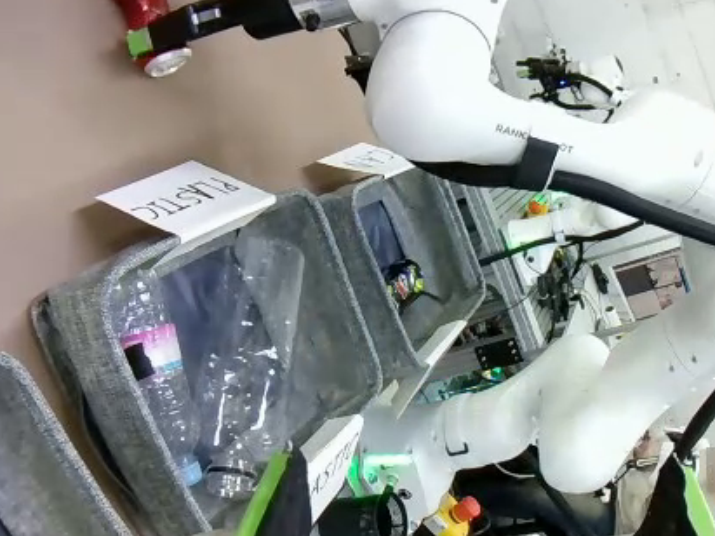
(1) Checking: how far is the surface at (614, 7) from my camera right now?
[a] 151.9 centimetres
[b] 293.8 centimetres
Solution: [b]
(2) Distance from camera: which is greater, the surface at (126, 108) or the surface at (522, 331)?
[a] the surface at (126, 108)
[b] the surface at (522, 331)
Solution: [b]
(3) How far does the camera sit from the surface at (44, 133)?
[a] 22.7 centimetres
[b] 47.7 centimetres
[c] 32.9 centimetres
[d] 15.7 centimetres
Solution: [b]
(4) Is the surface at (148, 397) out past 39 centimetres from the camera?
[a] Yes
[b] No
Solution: [a]
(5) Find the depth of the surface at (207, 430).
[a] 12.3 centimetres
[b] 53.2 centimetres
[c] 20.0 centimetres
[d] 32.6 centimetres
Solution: [b]
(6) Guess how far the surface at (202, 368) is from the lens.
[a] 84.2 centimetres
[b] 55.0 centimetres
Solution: [b]
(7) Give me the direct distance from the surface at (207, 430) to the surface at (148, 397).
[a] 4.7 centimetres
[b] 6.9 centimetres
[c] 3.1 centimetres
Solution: [b]
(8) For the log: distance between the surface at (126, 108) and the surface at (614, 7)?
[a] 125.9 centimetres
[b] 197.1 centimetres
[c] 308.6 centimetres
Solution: [c]
